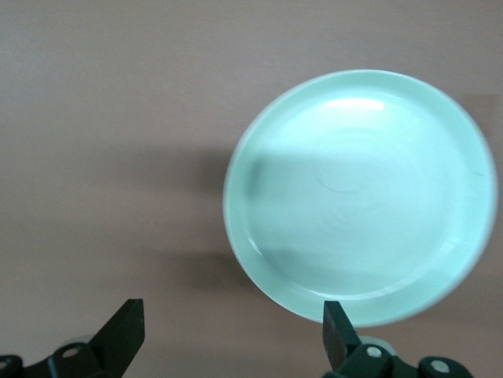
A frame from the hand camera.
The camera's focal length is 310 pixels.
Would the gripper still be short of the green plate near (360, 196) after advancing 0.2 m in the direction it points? no
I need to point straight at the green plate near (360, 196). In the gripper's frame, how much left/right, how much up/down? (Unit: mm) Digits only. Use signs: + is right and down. 90, -53
